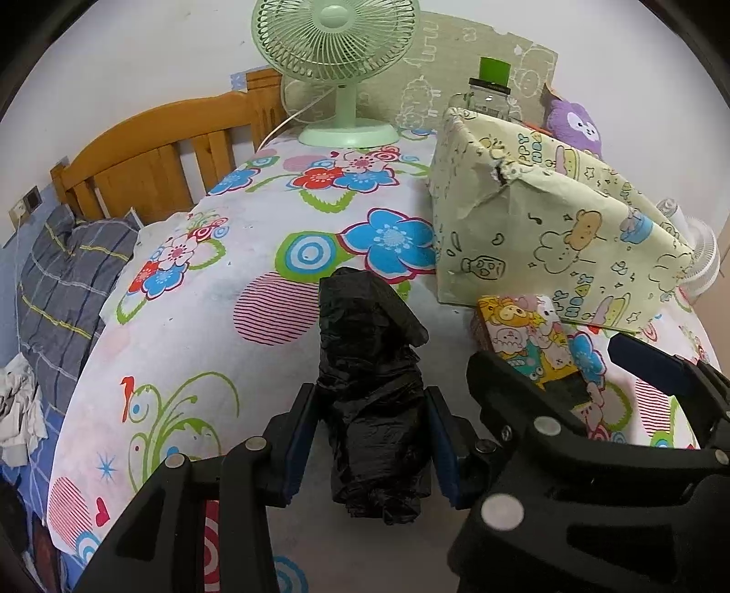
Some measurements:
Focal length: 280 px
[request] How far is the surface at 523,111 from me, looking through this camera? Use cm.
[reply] Looks like 40.7 centimetres.
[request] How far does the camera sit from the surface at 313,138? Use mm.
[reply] Approximately 374 millimetres.
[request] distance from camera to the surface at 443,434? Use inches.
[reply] Close to 3.1 inches.
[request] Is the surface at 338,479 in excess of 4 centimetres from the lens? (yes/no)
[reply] Yes
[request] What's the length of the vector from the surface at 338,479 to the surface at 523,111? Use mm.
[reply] Around 684 millimetres.
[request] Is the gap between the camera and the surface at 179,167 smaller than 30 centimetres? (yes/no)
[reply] No
